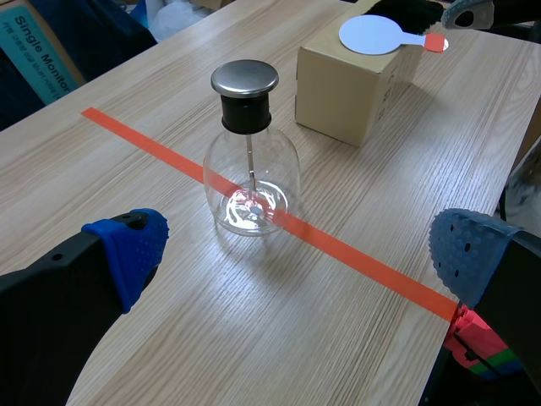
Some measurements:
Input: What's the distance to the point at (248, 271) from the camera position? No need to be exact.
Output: 31 centimetres
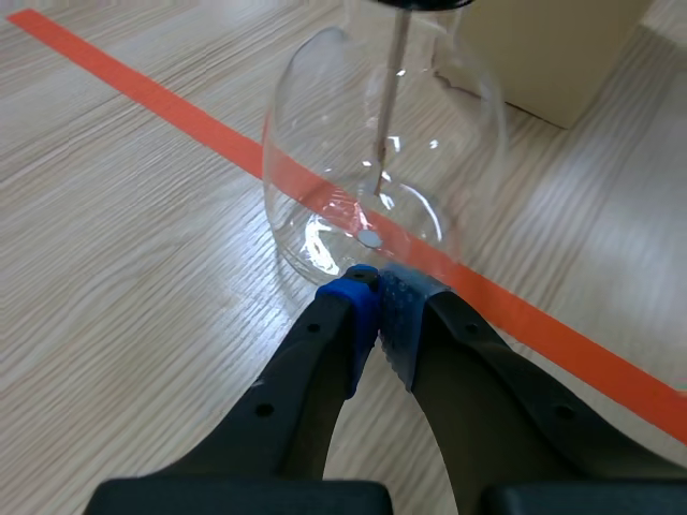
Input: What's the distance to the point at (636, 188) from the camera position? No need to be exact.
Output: 24 centimetres
